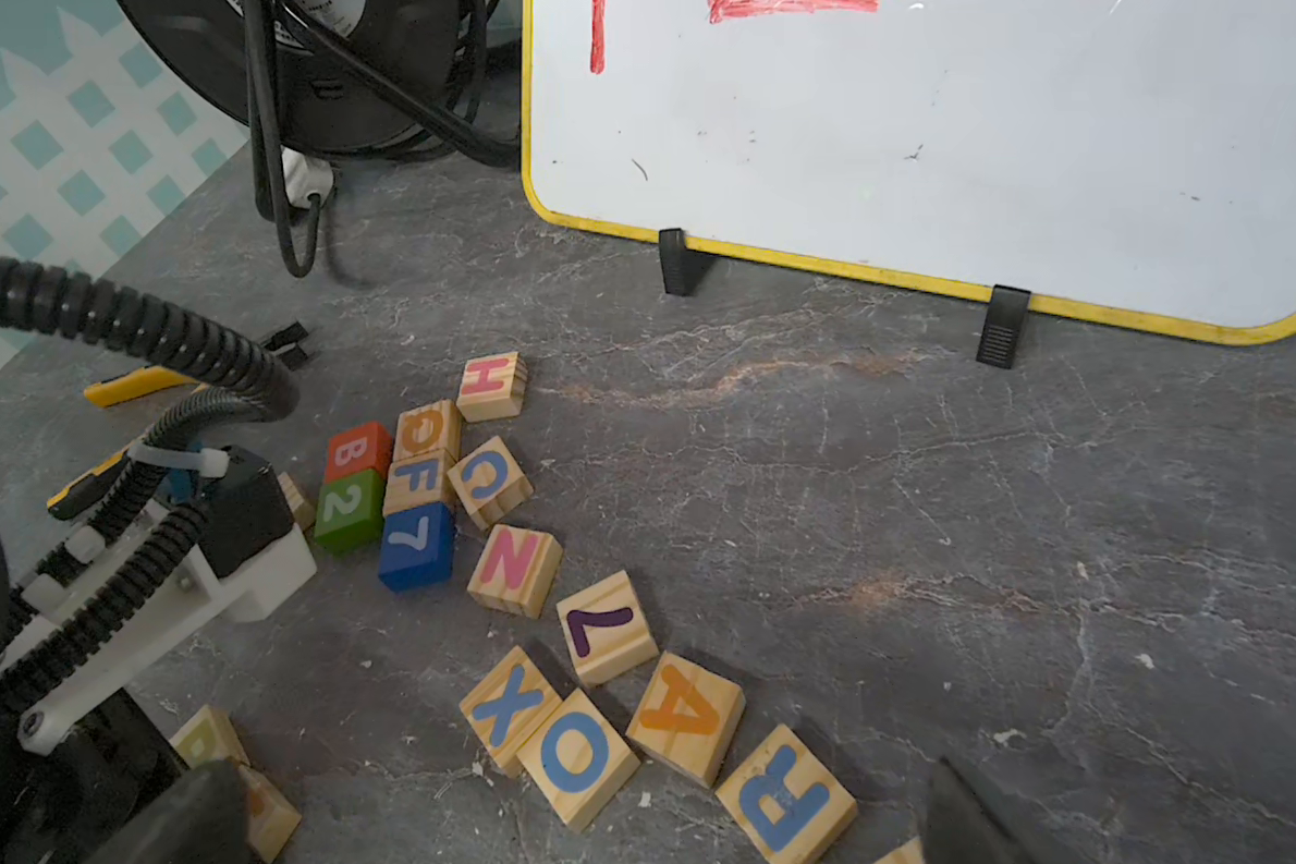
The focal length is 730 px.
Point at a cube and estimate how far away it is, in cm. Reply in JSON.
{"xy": [575, 756], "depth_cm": 24.8}
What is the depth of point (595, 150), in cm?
39.3
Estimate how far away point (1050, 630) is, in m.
0.238
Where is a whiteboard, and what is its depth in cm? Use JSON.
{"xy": [1040, 93], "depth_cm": 27.1}
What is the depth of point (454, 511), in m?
0.349
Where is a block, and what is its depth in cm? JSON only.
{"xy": [793, 811], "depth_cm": 21.8}
